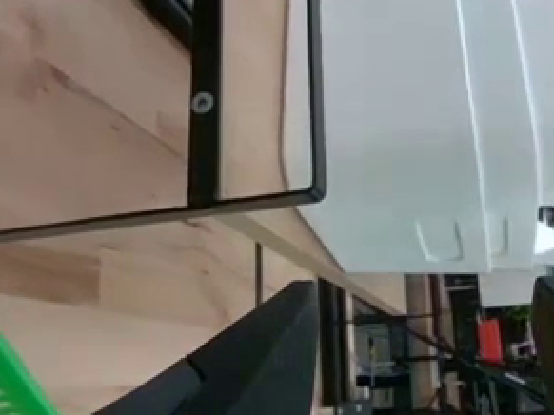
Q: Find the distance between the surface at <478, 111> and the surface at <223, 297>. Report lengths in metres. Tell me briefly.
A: Measured point to point, the surface at <478, 111> and the surface at <223, 297> are 0.380 metres apart.
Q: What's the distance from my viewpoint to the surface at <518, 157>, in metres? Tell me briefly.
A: Relative to the camera, the surface at <518, 157> sits at a depth of 0.206 metres.
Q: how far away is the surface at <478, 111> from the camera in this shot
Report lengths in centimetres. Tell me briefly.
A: Looking through the camera, the surface at <478, 111> is about 20.3 centimetres away.
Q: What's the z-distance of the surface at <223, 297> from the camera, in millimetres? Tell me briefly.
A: The distance between the lens and the surface at <223, 297> is 549 millimetres.
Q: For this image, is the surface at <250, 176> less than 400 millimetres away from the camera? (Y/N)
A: Y
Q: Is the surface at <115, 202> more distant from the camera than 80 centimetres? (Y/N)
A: N
